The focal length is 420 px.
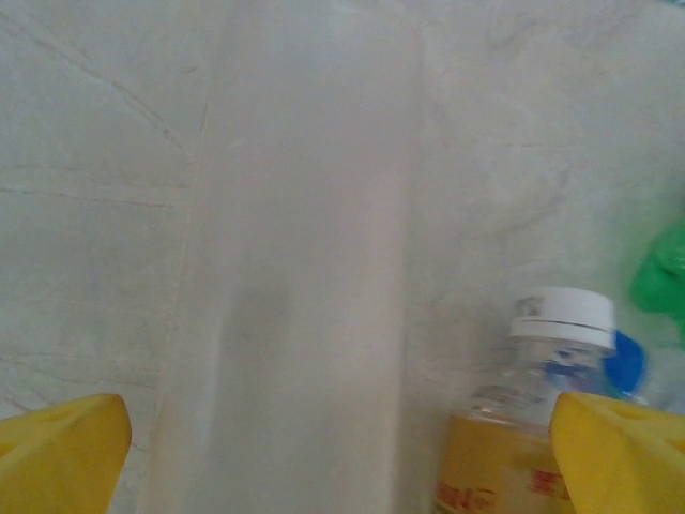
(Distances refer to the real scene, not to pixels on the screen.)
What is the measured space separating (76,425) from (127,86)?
112 mm

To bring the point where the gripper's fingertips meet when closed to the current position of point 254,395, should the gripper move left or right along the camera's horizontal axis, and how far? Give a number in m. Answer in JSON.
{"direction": "left", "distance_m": 0.027}

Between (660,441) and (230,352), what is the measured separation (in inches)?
4.36

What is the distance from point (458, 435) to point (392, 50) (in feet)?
0.498

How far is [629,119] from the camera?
8.64 inches

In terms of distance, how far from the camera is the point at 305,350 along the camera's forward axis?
14.4 centimetres

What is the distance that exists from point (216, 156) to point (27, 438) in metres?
0.101

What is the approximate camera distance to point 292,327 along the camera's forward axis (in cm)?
14.4

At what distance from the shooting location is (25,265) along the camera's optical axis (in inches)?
4.81

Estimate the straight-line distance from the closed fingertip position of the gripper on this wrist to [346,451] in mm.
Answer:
58

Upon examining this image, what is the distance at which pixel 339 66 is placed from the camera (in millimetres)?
168

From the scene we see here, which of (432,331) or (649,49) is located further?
(649,49)

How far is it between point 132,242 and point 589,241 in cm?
19.3

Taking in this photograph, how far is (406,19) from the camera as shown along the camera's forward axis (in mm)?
183

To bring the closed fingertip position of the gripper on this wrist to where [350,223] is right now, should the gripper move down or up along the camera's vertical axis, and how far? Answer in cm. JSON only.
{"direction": "up", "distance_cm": 4.8}

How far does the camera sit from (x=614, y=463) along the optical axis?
7.3cm

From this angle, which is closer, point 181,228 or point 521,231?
point 181,228

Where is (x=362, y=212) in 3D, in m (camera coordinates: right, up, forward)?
(0.010, 0.017, 0.160)

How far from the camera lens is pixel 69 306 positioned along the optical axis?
12.4 centimetres

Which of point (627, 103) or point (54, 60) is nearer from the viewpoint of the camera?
point (54, 60)

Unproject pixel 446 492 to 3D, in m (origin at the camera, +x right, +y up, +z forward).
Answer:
(0.034, -0.072, 0.128)

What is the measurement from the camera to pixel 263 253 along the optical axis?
0.145m

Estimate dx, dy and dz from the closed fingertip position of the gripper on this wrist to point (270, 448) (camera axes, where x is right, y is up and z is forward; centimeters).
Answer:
(-2.2, -2.6, 4.2)

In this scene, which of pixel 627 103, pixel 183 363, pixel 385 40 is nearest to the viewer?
pixel 183 363

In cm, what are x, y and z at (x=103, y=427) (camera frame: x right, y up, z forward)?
(-4.7, -3.4, 8.4)

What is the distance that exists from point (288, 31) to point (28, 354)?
0.143 m

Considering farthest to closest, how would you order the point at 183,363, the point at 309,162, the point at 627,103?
the point at 627,103 > the point at 309,162 > the point at 183,363
